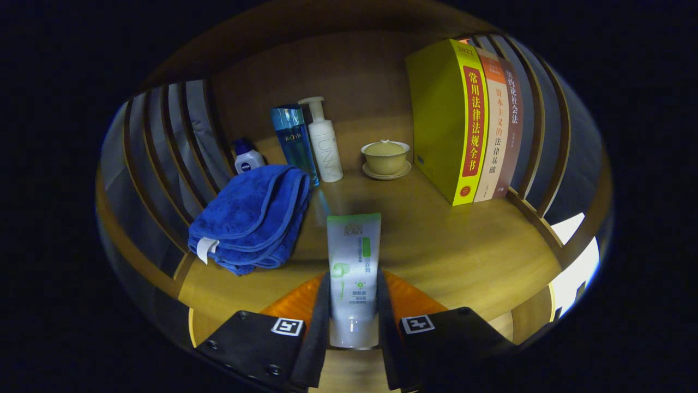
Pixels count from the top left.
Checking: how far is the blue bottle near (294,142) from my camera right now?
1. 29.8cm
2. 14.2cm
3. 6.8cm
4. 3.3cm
1.

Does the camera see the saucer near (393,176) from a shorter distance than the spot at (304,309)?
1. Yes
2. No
2.

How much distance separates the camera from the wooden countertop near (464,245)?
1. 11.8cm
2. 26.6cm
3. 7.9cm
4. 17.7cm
4.

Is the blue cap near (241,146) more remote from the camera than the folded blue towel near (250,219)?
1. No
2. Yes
2.

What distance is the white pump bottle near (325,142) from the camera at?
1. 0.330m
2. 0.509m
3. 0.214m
1.

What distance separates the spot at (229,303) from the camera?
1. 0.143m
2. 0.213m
1.

